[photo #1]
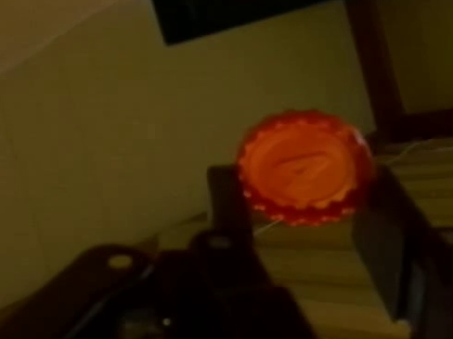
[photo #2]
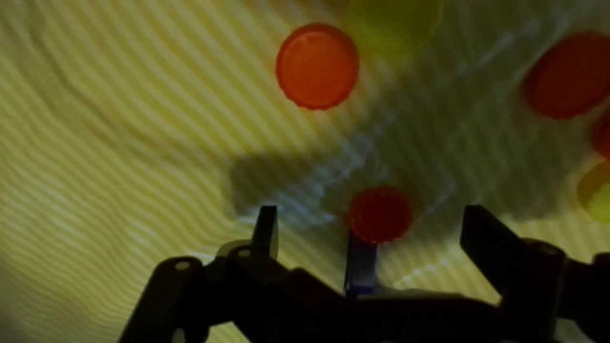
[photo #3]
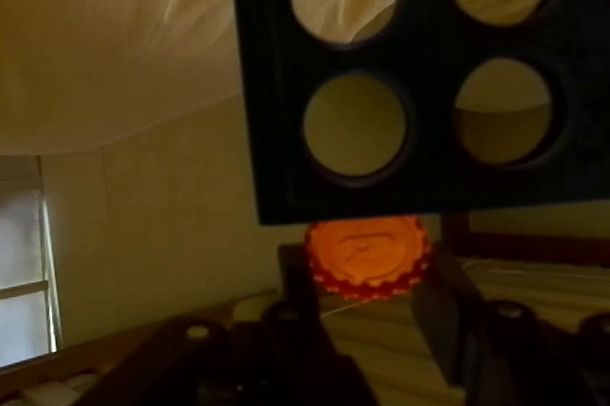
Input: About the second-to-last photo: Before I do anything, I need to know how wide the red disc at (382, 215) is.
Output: About 3.2 centimeters.
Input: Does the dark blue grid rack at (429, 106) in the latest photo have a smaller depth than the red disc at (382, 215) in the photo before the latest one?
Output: Yep.
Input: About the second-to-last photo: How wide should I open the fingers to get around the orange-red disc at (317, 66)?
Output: About 3.2 centimeters.
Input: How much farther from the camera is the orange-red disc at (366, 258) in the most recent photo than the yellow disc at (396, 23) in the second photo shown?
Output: 2.9 centimeters.
